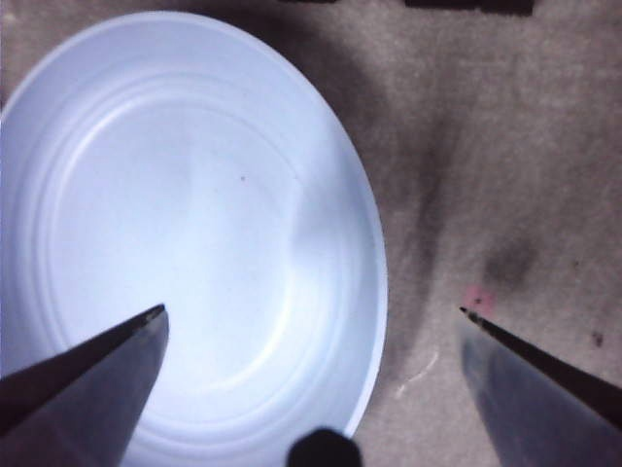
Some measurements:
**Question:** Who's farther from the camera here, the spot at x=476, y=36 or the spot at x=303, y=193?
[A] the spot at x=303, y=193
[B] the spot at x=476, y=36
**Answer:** [A] the spot at x=303, y=193

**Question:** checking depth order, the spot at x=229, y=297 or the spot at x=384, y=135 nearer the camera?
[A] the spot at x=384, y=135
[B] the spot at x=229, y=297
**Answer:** [A] the spot at x=384, y=135

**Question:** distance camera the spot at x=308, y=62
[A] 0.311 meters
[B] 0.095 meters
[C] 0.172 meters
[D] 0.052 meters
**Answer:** [C] 0.172 meters

